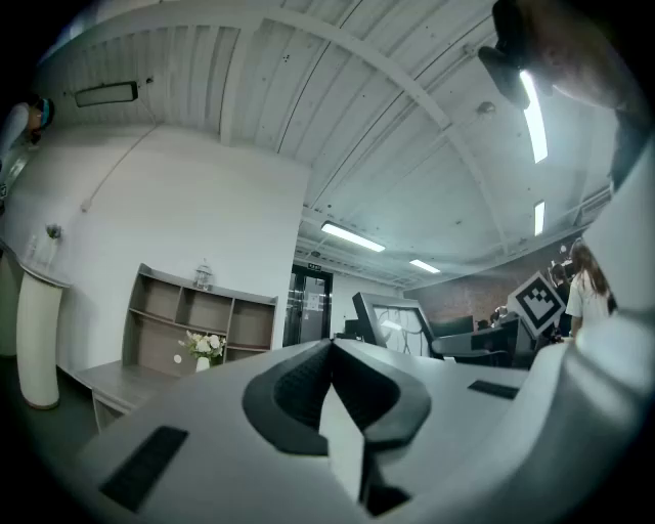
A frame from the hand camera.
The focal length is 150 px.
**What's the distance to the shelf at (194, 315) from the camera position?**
Roughly 74.7 centimeters.

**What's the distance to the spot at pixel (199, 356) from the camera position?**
Roughly 55.2 centimeters.

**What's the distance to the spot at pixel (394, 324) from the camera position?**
Roughly 16.0 centimeters.

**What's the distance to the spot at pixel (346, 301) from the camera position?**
Roughly 447.4 centimeters.

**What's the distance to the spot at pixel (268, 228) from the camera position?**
Roughly 118.7 centimeters.

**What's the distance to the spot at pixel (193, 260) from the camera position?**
Roughly 83.7 centimeters.

